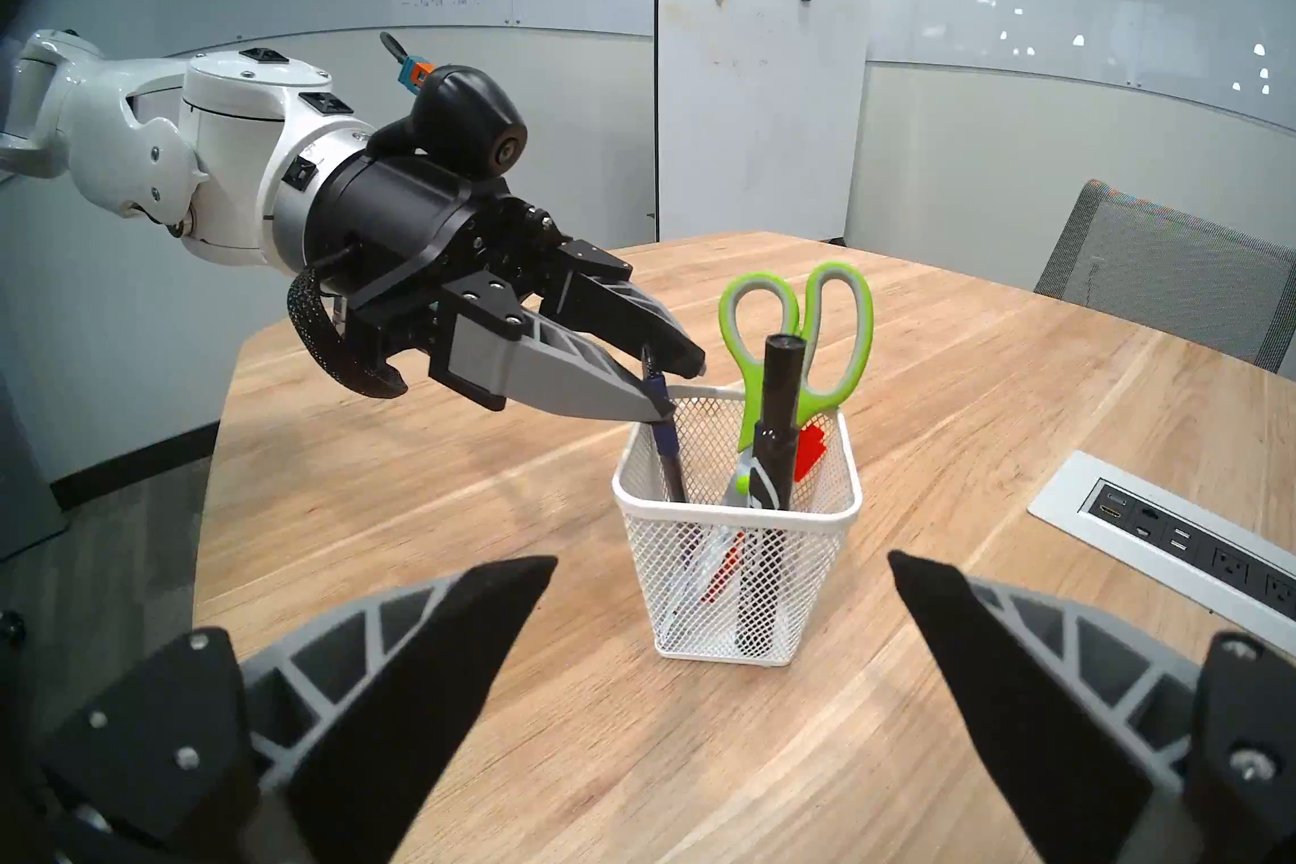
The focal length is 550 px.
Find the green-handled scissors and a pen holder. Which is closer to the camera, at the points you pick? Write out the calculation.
Green-handled scissors: at (830, 273), depth ≈ 26.6 cm
Pen holder: at (729, 578), depth ≈ 22.4 cm
Compare the depths: 22.4 < 26.6
Closer: pen holder
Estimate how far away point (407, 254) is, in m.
0.204
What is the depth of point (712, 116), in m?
2.111
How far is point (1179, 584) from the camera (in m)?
0.313
